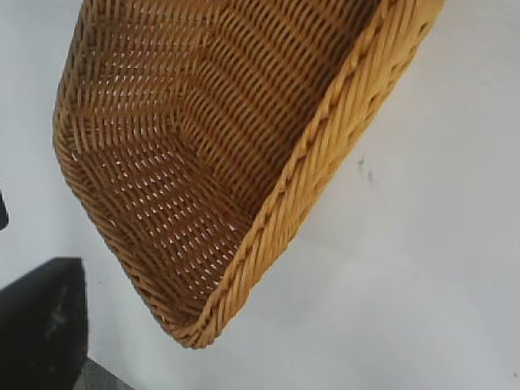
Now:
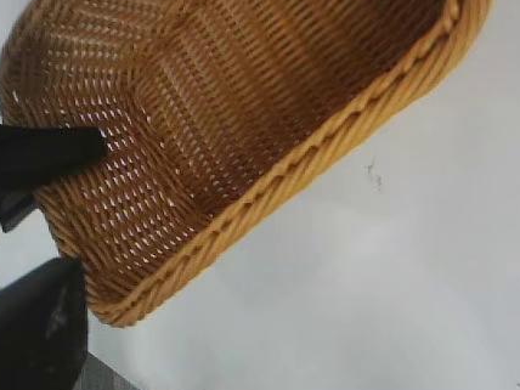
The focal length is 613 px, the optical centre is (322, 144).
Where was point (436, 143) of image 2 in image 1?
[428, 139]
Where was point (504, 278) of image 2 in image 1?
[499, 271]
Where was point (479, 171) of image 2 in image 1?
[471, 165]
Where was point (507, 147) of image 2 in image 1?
[498, 140]
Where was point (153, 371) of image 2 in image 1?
[154, 374]
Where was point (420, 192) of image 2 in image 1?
[414, 188]
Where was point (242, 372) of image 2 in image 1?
[242, 372]
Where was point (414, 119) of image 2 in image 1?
[406, 115]
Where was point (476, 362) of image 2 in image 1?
[474, 355]
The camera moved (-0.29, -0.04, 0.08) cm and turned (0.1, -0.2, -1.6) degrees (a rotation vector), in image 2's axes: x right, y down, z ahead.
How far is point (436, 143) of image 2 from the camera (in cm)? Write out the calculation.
In image 1: (428, 139)
Lens distortion: small
Without the rotation = (428, 139) rotated by (-0.1, 0.2, 1.6) degrees = (430, 143)
Parallax in x = 430 - 436 = -6 px, too small to triangulate
Estimated depth ~ 32.0 cm
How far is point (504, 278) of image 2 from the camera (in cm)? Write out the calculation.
In image 1: (499, 271)
Lens distortion: small
Without the rotation = (499, 271) rotated by (-0.1, 0.2, 1.6) degrees = (498, 277)
Parallax in x = 498 - 504 = -6 px, too small to triangulate
Estimated depth ~ 30.8 cm
